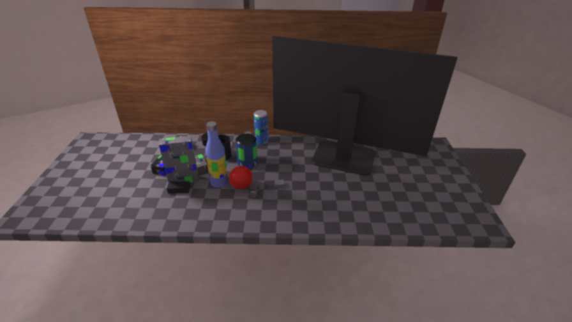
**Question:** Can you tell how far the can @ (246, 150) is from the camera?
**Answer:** 1.20 metres

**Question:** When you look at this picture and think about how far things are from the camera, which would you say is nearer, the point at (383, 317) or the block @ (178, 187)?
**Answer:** the block @ (178, 187)

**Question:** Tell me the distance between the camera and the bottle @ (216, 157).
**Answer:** 1.10 metres

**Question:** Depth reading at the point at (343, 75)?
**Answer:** 1.13 metres

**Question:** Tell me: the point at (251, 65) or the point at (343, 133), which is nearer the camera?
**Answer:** the point at (343, 133)

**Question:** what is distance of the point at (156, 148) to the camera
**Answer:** 1.35 metres

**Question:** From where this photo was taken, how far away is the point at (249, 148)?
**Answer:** 1.20 metres

